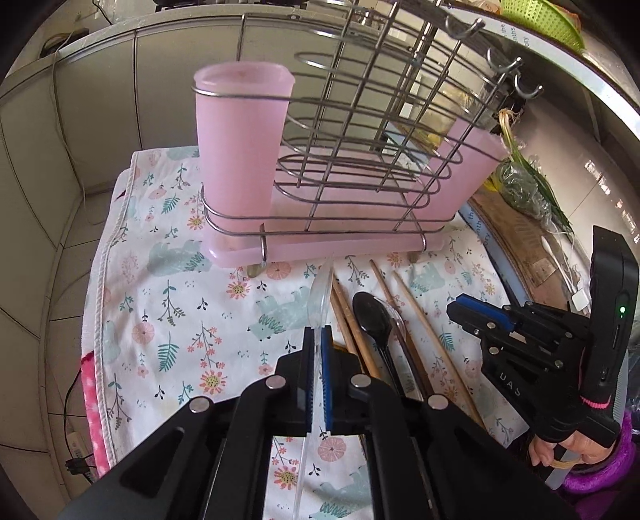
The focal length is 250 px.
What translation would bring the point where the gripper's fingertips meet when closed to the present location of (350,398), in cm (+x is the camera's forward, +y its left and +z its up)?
(-5.5, -1.1, -0.8)

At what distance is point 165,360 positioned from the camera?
0.162 meters

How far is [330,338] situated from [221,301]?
5.09 inches

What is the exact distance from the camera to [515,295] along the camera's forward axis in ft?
1.131

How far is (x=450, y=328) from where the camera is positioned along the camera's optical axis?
0.251 meters

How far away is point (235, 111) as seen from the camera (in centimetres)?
10.6

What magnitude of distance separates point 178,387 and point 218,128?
0.185 meters

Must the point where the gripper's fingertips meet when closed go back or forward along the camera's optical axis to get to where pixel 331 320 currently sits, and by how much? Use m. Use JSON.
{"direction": "forward", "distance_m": 0.090}

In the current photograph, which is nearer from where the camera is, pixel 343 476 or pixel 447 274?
pixel 343 476

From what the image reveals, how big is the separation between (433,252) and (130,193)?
40.8 cm

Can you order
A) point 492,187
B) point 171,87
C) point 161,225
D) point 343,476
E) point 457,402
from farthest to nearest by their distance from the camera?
point 171,87 → point 492,187 → point 161,225 → point 457,402 → point 343,476

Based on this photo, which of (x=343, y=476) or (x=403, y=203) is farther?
(x=403, y=203)

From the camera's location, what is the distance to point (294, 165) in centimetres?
28.1

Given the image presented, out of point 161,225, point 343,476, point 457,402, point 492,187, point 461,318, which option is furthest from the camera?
point 492,187

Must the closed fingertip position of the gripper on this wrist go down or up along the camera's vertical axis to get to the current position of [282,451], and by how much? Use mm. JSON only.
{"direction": "down", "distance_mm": 100}

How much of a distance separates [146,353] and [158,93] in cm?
96.7

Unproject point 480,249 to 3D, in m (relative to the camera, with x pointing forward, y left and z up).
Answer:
(0.320, -0.251, 0.036)

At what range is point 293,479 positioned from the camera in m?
0.136

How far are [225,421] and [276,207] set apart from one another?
0.194 m

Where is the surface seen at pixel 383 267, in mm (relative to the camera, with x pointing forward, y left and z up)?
(269, -73, 6)

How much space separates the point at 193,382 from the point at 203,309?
0.065 metres

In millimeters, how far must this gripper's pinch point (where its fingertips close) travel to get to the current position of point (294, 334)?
80

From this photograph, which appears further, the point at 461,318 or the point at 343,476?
the point at 461,318

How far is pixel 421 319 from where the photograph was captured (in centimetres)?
24.5

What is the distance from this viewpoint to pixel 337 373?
0.290ft

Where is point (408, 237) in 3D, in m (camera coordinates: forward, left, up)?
(0.256, -0.099, 0.038)

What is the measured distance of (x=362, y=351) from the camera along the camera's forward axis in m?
0.202
